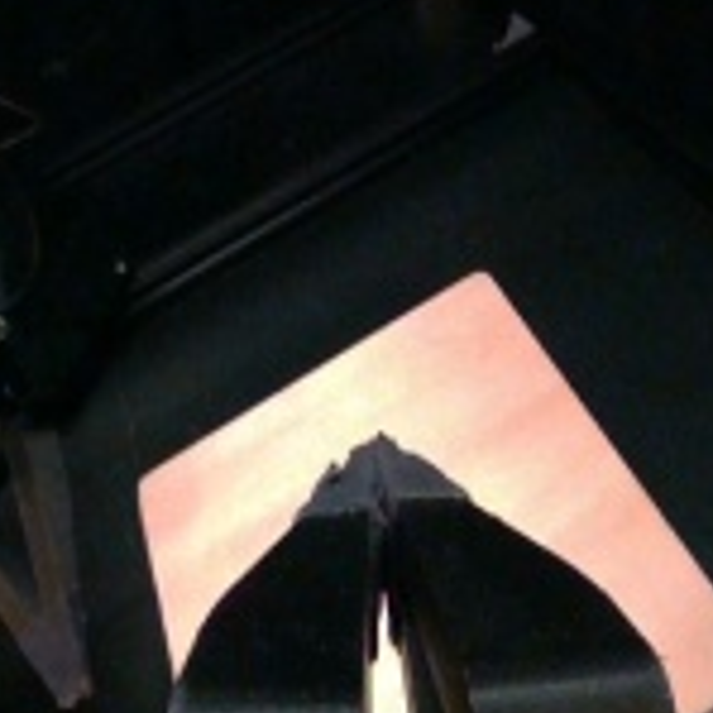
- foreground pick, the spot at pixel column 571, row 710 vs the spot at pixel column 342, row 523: The spot at pixel column 571, row 710
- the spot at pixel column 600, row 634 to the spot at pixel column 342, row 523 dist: 3.9 centimetres
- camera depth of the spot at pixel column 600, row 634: 8.1 centimetres
